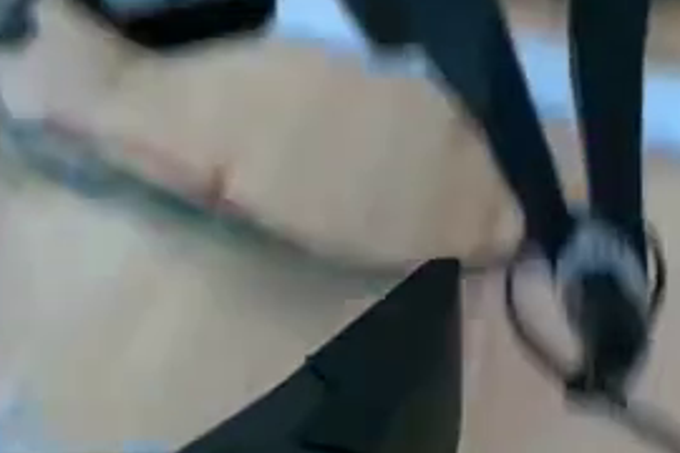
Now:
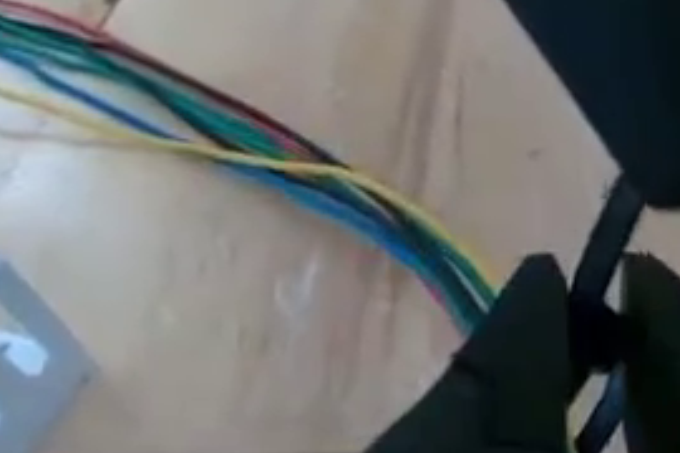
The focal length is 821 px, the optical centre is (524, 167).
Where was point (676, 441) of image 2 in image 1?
on the gripper
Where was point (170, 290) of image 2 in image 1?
out of view
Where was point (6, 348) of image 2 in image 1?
out of view
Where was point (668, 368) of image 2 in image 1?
on the gripper
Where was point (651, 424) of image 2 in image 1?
on the gripper
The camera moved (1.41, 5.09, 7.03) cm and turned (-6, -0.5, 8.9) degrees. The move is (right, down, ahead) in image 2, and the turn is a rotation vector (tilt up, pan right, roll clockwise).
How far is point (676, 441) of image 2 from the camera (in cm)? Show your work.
Same point in image 1: it moves with the camera, so can't triangulate
Estimated depth ≈ 7.6 cm
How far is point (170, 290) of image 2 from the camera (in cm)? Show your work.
Same point in image 1: out of view, so can't triangulate
Estimated depth ≈ 19.7 cm
